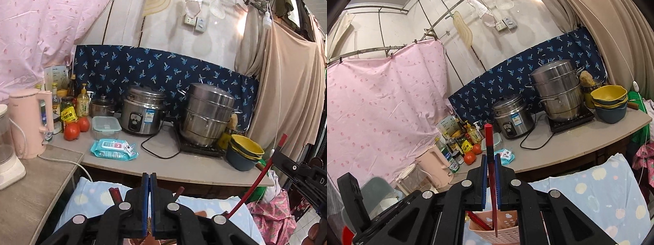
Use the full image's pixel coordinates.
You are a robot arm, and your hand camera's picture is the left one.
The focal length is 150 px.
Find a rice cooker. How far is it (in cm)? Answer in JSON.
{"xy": [144, 114], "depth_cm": 77.9}
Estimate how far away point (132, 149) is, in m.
0.66
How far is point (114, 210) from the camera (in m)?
0.07
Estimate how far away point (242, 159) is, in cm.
68.3
